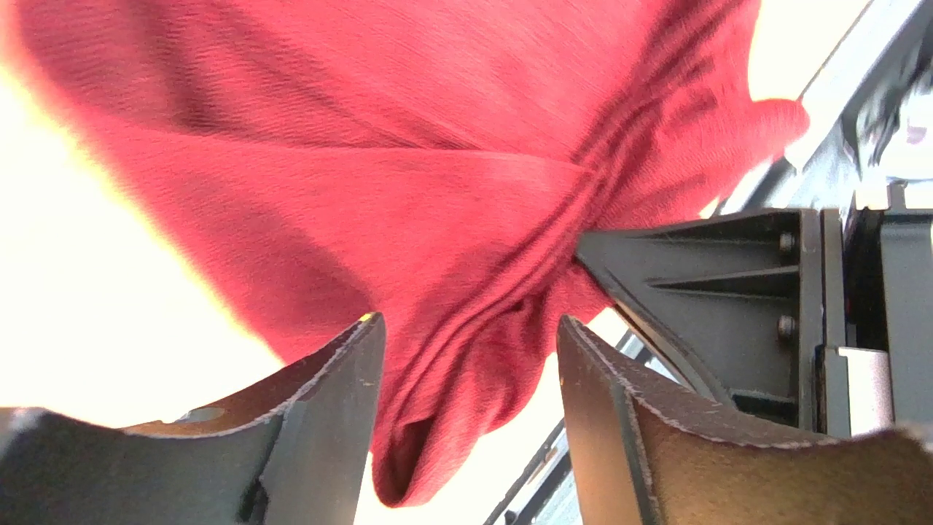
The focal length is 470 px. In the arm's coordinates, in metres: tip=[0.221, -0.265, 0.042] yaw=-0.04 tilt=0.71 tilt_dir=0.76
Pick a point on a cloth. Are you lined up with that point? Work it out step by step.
Cloth: pixel (374, 152)
Going straight down, the gripper lands at: (428, 292)
Gap right in the picture ≈ -0.017 m
Gap up in the picture ≈ 0.051 m
Picture right, in the arm's axes = (cos(yaw), sin(yaw)) = (cos(-0.04), sin(-0.04)) = (0.999, -0.040)
Picture up, in the arm's axes = (-sin(yaw), cos(yaw)) = (0.040, 0.999)
Move = gap right * picture right + gap up * picture up = -0.017 * (0.999, -0.040) + 0.051 * (0.040, 0.999) = (-0.015, 0.052) m
Goal = tip + move = (0.221, -0.265) + (-0.015, 0.052) = (0.206, -0.213) m
Distance to move = sqrt((-0.015)^2 + 0.052^2) = 0.054 m
Lined up (within 0.02 m)? 0.054 >= 0.02, so no
